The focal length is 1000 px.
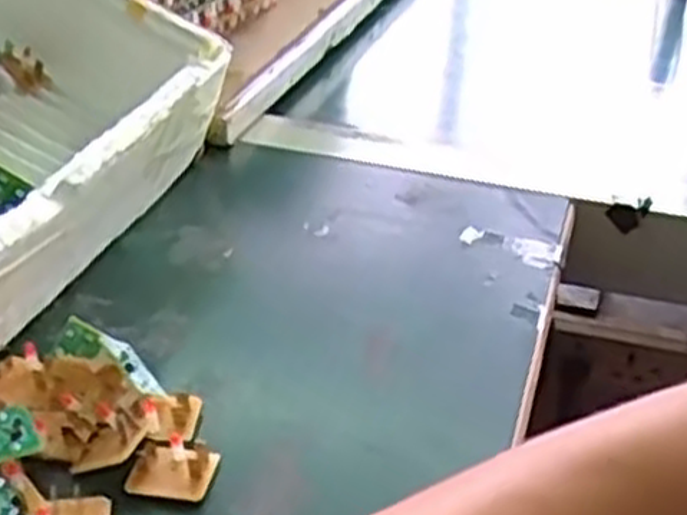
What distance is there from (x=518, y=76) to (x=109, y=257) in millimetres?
712

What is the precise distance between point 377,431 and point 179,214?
0.539 feet

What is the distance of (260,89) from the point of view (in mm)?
618

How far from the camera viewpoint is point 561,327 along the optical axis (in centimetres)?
82.3

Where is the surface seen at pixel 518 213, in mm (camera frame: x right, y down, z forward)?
(97, -25, 550)

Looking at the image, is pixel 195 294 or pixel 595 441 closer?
pixel 595 441

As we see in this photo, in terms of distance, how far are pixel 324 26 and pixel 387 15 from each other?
0.410ft

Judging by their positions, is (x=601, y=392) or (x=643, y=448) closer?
(x=643, y=448)

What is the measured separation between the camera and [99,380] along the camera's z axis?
41.6cm

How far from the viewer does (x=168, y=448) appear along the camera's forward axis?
39.4cm

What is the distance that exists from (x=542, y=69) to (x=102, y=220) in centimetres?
72.7

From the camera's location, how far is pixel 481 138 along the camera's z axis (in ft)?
4.061

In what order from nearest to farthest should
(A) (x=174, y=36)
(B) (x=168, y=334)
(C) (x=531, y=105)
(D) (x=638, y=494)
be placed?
(D) (x=638, y=494) < (B) (x=168, y=334) < (A) (x=174, y=36) < (C) (x=531, y=105)

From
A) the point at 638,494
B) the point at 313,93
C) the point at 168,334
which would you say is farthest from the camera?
the point at 313,93

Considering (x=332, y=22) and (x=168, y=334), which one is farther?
(x=332, y=22)

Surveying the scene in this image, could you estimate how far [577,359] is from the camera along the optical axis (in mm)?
819

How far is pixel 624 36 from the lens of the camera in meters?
0.999

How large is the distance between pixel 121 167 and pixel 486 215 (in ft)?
0.641

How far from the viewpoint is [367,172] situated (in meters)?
0.576

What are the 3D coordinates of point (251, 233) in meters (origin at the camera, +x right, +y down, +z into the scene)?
(-0.051, -0.013, 0.570)

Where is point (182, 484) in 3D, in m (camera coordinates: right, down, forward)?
(-0.060, 0.085, 0.384)

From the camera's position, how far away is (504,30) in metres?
1.048

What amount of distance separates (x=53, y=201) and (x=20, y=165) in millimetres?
104
